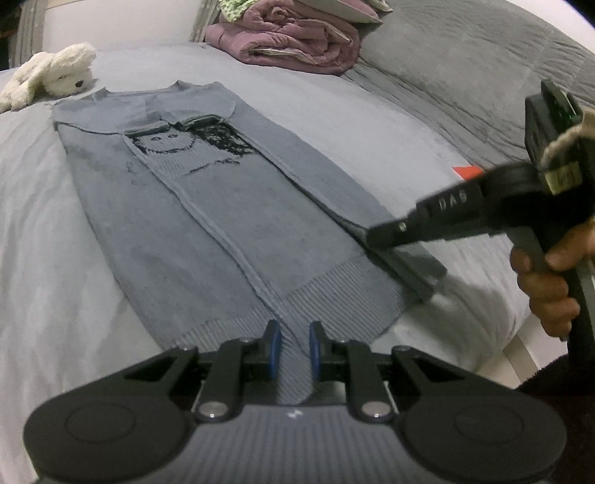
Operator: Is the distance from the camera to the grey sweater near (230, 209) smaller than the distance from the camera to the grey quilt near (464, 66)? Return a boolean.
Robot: True
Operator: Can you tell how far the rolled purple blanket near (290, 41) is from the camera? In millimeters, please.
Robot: I'd estimate 775 mm.
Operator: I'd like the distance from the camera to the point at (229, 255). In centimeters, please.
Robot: Roughly 19.0 cm.
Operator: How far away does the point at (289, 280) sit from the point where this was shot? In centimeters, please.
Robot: Roughly 19.0 cm from the viewpoint.
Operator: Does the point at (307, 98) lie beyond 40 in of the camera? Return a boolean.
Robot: False
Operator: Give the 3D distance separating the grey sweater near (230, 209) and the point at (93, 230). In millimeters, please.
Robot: ~115 mm
